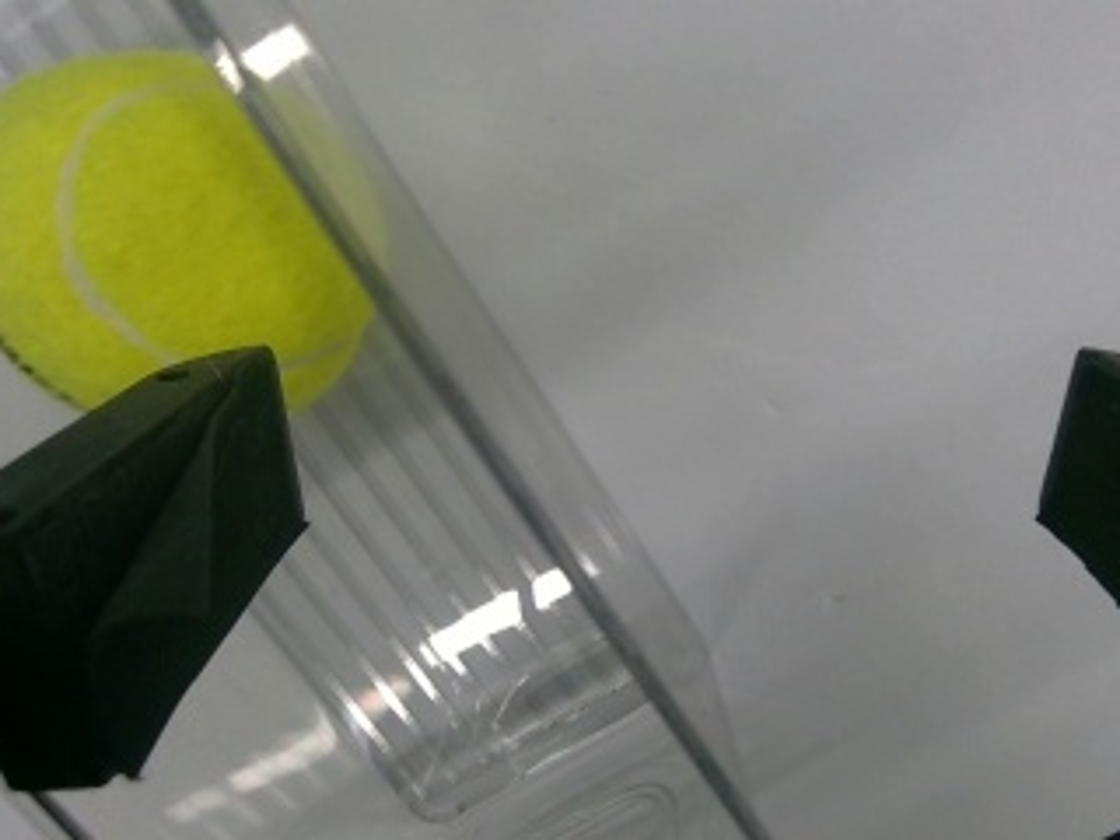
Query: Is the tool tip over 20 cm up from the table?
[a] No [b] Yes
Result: a
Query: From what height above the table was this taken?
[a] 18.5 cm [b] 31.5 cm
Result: a
